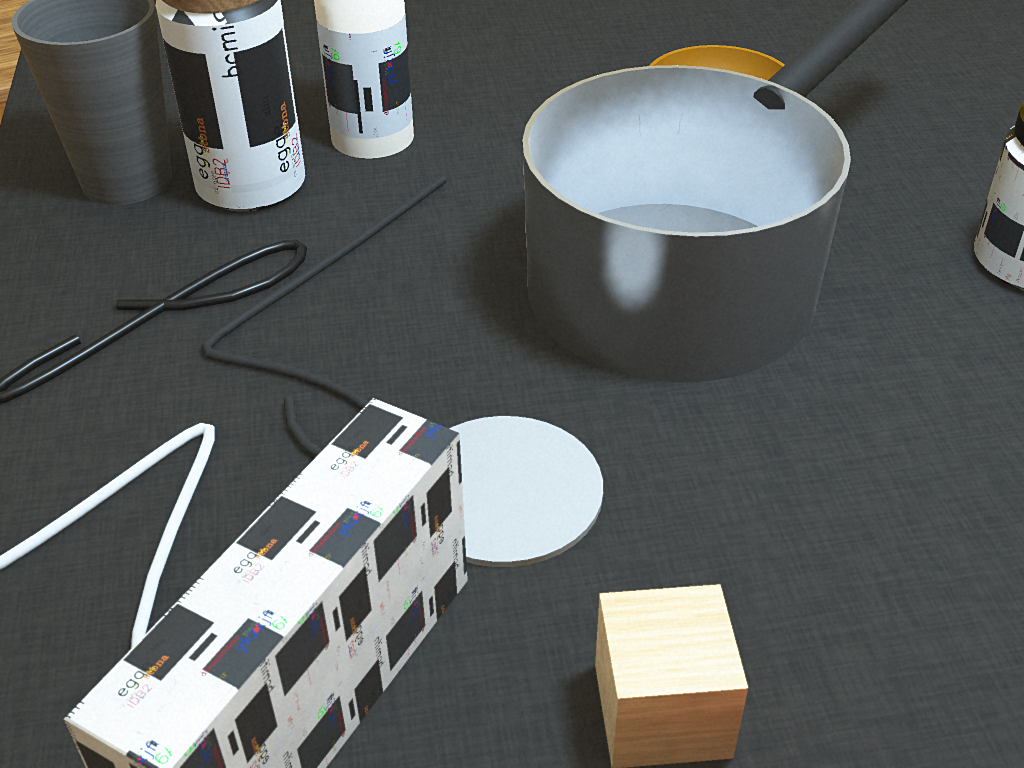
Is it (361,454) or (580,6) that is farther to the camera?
(580,6)

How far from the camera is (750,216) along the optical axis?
0.738 metres

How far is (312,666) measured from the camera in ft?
1.424

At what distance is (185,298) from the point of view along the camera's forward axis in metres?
0.696

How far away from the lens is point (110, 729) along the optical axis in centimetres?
38.1

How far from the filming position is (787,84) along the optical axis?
68.3 cm

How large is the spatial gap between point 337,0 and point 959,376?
1.386 ft

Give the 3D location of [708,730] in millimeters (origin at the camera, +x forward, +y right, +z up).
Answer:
(461, 74, -131)

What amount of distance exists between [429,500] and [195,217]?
1.176 ft

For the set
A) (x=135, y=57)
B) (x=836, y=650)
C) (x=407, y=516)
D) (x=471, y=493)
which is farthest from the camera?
(x=135, y=57)

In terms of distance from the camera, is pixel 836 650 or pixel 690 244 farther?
pixel 690 244

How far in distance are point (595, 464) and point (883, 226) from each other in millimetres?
277

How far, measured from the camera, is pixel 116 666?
15.70 inches

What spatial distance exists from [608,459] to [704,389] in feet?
0.241

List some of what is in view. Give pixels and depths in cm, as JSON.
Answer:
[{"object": "cube", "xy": [668, 676], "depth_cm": 44.8}]

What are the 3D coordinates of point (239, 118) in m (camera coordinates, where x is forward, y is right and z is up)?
(0.712, -0.160, 0.155)

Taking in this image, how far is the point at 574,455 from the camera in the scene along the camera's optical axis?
23.39 inches

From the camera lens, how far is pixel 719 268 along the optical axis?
587mm
